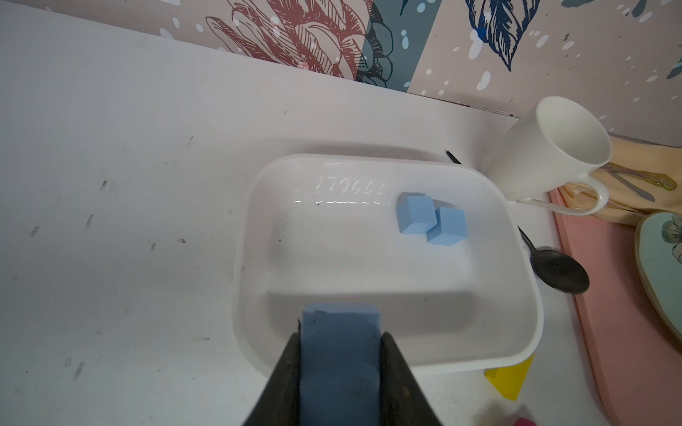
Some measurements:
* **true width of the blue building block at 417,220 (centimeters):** 3.8
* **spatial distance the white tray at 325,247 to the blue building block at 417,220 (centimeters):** 9.9
